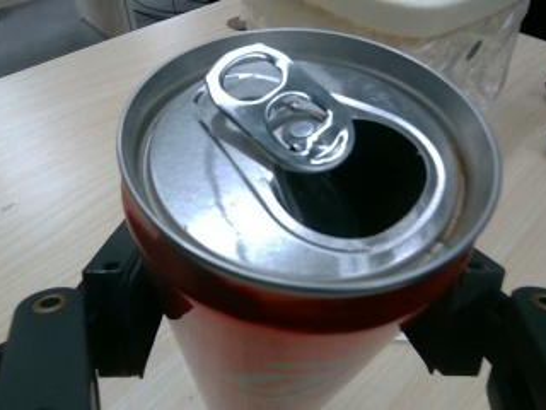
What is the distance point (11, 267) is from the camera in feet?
0.793

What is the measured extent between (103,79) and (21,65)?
1671mm

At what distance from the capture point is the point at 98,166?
310mm

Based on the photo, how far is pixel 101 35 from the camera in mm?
1861

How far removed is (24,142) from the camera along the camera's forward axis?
1.066 ft

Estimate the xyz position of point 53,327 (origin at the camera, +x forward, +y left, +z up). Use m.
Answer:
(0.058, 0.036, -0.020)

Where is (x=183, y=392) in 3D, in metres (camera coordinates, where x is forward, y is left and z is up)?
(0.201, 0.050, -0.103)

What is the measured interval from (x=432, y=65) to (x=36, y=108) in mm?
363

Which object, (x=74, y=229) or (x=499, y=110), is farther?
(x=499, y=110)

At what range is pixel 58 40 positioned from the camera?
5.968ft

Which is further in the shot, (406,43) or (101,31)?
(101,31)

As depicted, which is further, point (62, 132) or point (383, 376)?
point (62, 132)

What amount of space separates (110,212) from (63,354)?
245 mm

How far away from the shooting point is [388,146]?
78 millimetres

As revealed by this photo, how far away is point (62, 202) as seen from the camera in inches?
11.12

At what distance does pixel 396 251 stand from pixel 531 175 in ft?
1.124

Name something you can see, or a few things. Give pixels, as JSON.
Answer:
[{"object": "red can", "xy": [294, 257]}]

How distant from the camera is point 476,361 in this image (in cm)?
7.9
